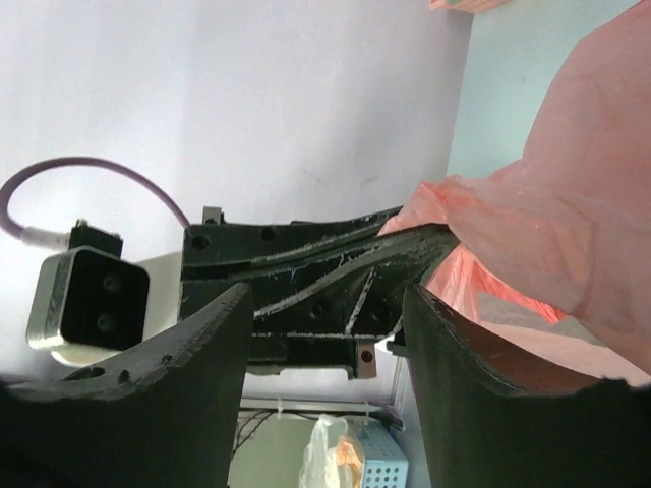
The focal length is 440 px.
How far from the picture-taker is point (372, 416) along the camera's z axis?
2.665ft

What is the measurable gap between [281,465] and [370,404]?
0.194 metres

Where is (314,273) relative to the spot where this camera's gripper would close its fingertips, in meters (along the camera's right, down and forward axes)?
(-0.005, -0.006, 0.027)

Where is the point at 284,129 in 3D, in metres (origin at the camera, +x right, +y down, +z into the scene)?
(-0.069, -0.192, 0.735)

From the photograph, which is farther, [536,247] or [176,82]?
[176,82]

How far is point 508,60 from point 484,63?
0.064 m

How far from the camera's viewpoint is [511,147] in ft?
1.874

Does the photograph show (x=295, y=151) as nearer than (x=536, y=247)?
No

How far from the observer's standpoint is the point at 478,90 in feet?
2.205

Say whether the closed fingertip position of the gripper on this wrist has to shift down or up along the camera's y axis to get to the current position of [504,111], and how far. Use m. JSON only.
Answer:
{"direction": "up", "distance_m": 0.201}

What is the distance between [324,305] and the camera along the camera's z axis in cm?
19.3

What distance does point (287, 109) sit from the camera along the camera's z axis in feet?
2.400

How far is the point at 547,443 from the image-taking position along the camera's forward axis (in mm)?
54

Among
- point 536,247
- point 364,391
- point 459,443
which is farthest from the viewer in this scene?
point 364,391

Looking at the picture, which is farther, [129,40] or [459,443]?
[129,40]

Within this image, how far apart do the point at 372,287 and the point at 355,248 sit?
1.03 inches

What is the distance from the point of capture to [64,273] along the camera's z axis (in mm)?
186

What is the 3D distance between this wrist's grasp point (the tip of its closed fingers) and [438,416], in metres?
0.057

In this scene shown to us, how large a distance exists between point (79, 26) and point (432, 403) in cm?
77.0

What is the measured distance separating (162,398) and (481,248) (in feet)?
0.355

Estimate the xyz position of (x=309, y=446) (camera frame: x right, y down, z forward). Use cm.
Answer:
(-2.6, 33.4, 71.7)

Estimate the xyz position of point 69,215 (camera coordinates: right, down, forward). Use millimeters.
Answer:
(-403, -46, 689)

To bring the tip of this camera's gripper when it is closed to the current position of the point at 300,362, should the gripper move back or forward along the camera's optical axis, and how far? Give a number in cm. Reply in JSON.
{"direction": "forward", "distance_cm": 6.1}

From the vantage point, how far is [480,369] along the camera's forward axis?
0.264 feet

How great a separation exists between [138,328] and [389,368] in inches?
27.08

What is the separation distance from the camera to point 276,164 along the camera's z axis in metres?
0.740

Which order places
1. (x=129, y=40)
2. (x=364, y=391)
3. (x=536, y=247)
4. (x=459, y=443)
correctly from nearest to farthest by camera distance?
(x=459, y=443)
(x=536, y=247)
(x=129, y=40)
(x=364, y=391)
